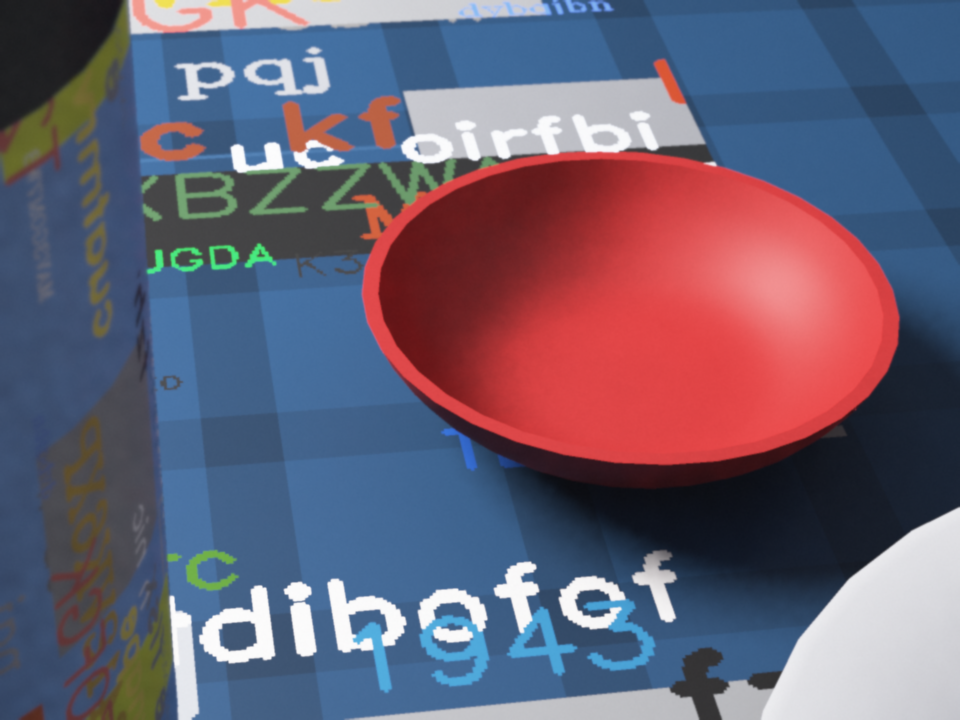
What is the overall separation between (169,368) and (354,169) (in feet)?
0.271

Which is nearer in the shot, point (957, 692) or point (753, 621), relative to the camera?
point (957, 692)

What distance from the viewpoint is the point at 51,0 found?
188mm

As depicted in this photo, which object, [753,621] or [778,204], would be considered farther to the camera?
[778,204]

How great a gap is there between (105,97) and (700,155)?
29.6 centimetres

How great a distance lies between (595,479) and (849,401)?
0.048 meters

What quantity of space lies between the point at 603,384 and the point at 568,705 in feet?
0.270

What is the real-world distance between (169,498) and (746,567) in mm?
105

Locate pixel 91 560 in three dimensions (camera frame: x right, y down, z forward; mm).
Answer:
(-42, 22, 226)

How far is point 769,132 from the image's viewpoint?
49.5cm

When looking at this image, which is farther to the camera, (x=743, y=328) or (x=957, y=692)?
(x=743, y=328)

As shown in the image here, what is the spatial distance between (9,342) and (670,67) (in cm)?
33.9

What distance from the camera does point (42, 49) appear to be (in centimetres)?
18.9

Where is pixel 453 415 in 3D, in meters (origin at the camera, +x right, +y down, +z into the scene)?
(-0.005, 0.010, 0.369)

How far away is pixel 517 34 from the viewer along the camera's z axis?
529mm

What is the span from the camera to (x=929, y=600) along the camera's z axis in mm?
348

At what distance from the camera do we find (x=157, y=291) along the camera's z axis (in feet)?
1.426

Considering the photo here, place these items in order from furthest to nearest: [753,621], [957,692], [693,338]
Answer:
[693,338] > [753,621] > [957,692]

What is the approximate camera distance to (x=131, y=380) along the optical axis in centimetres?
22.6

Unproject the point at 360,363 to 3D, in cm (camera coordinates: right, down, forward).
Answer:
(-2.4, 0.1, 41.8)

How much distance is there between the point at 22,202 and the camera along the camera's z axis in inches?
7.64

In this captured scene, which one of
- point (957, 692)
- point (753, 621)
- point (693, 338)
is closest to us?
point (957, 692)

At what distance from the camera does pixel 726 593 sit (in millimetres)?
369
